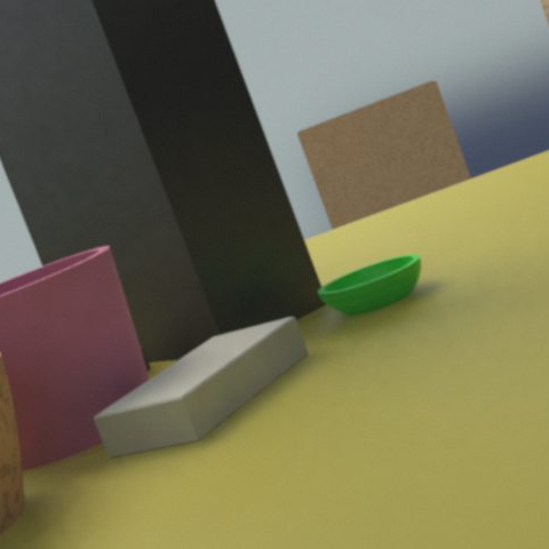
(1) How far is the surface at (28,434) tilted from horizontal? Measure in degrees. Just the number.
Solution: 85
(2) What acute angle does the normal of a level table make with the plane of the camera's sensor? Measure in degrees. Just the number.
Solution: 8
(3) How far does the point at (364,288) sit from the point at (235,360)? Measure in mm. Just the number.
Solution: 103
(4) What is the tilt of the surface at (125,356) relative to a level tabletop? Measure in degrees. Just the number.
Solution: 85
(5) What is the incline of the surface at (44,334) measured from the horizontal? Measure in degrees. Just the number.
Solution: 86
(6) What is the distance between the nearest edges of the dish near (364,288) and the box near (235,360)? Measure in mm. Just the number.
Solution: 46
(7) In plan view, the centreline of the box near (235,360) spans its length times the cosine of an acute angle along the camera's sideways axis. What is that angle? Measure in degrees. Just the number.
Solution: 61
